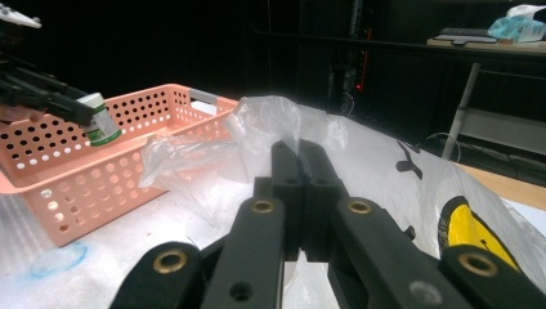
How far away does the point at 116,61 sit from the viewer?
1056 mm

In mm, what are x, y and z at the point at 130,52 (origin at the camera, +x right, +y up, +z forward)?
(-559, 403, 1097)

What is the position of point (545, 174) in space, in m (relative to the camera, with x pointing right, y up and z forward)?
(1.475, -0.109, 1.506)

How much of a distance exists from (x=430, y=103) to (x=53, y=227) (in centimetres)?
178.9

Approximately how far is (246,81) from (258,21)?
321mm

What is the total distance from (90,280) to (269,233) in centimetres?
27.7

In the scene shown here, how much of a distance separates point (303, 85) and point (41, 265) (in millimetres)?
1470

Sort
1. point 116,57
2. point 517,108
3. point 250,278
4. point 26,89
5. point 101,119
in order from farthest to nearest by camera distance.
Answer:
point 517,108
point 116,57
point 101,119
point 26,89
point 250,278

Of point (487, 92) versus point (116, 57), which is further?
point (487, 92)

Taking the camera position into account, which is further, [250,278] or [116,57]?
[116,57]

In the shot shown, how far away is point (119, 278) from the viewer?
0.259 metres

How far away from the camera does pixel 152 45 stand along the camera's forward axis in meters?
1.171

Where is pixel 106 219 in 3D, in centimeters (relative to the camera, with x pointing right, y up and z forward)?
(-19.1, -7.5, 31.9)

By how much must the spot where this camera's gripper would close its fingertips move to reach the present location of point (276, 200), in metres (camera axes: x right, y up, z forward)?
(-0.008, -0.006, -0.037)

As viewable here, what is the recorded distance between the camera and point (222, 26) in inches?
56.42

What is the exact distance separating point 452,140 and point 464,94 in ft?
0.811

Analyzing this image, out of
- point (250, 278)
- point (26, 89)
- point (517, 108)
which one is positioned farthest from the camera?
point (517, 108)

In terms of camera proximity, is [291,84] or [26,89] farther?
[291,84]

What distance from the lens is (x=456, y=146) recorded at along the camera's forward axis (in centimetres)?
149.9

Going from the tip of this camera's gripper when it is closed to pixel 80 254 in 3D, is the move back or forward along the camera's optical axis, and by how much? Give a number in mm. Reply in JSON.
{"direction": "forward", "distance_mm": 174}

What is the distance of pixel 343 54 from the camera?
1.961m

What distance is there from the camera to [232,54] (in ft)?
4.973

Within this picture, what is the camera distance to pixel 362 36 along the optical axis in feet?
6.406

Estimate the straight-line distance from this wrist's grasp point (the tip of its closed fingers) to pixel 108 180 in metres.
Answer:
0.272

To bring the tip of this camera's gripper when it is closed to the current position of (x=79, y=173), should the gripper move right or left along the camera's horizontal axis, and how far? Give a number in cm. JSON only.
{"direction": "left", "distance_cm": 20.3}

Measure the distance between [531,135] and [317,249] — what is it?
1713 millimetres

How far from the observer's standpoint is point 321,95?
1.784 metres
